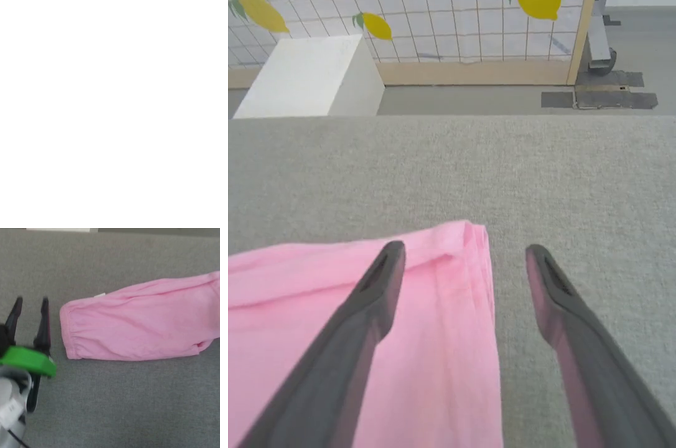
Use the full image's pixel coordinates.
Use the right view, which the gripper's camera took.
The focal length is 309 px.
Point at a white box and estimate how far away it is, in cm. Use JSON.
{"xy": [310, 78], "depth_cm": 62.7}
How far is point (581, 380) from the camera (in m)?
0.066
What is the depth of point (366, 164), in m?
0.229
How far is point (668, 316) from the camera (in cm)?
15.5
